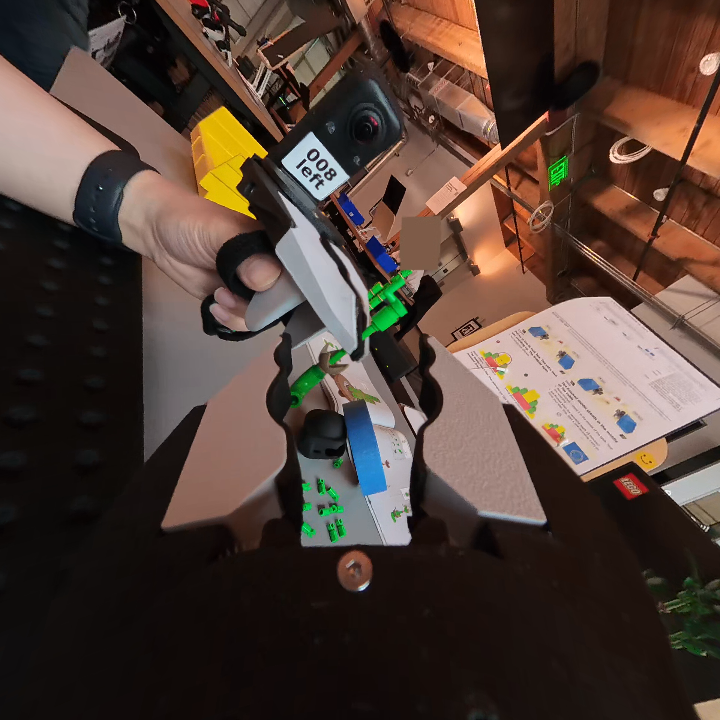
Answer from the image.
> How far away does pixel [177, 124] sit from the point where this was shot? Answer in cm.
Approximately 138.9 centimeters.
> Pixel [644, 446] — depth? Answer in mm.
Pixel [644, 446] sits about 472 millimeters away.
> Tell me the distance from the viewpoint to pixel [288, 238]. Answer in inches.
5.4 inches from the camera.
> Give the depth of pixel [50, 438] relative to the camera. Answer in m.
About 0.135 meters from the camera.
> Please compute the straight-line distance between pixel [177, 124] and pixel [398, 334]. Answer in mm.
Looks like 2640 millimeters.
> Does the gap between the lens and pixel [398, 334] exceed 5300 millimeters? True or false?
False.
